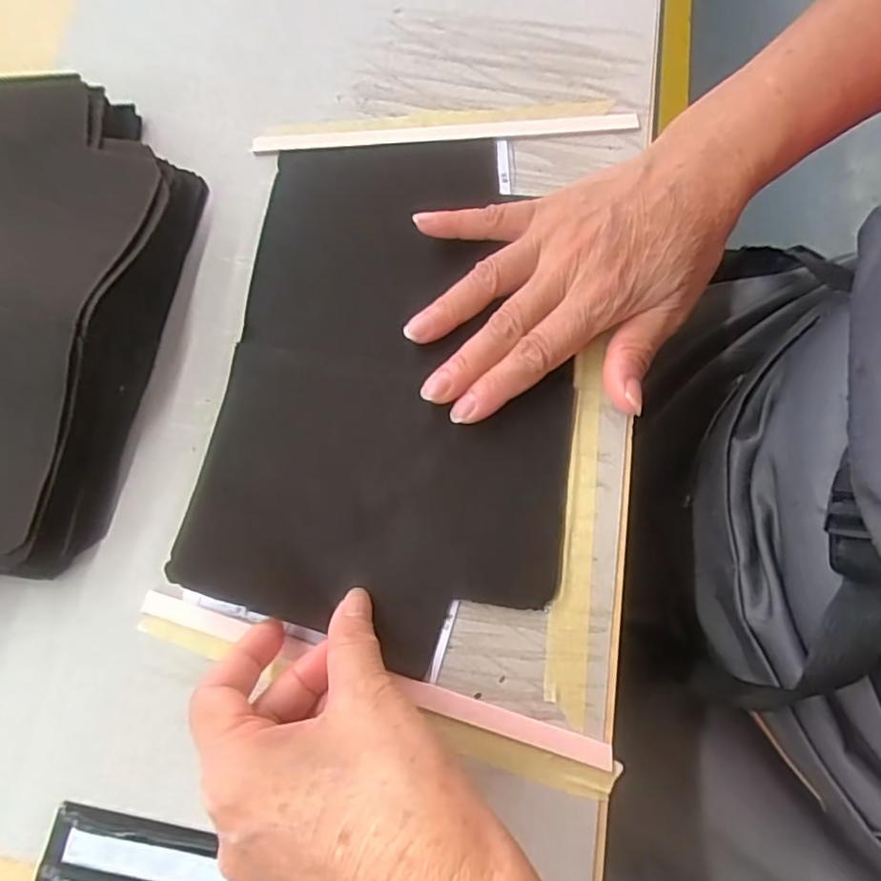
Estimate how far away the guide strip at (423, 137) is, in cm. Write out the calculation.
Edge pixels: (252, 146), (638, 122)
Physical span ≈ 22.1 cm
Span in the image = sqrt((638 - 252)^2 + (146 - 122)^2) = 387 px
Focal length ≈ 610 px
Depth = focal length * physical span / span in the image = 610 * 22.1 / 387 = 34.8 cm
